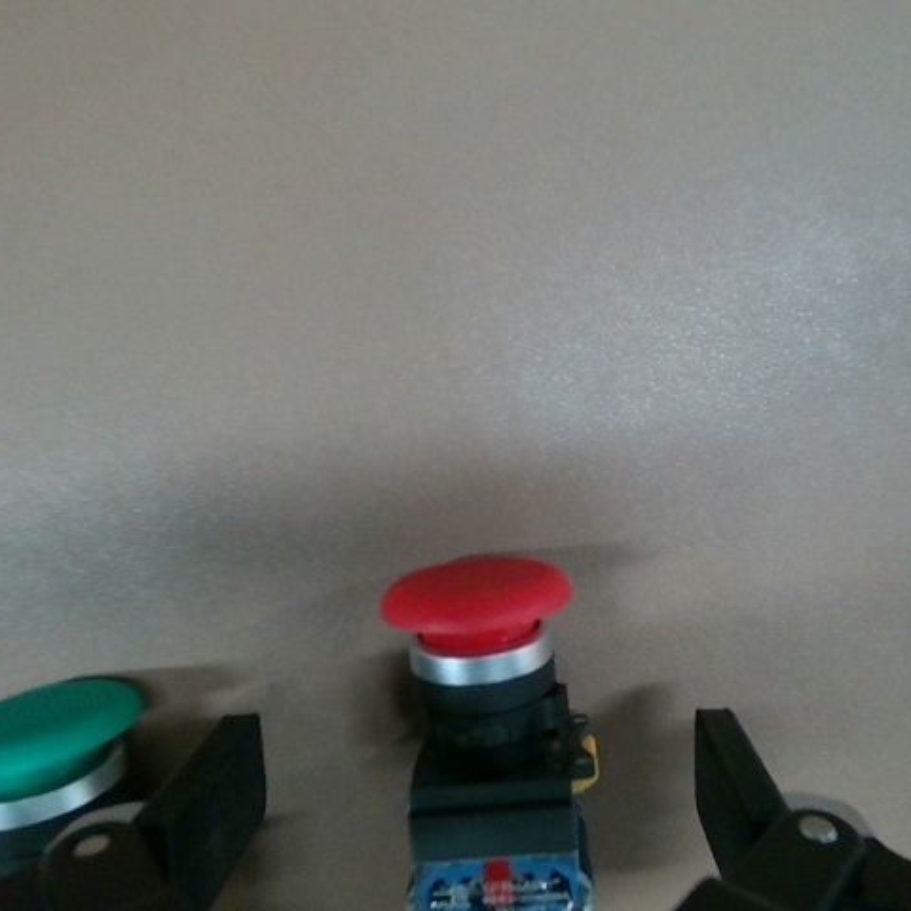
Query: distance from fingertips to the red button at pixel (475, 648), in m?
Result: About 0.025 meters straight-line.
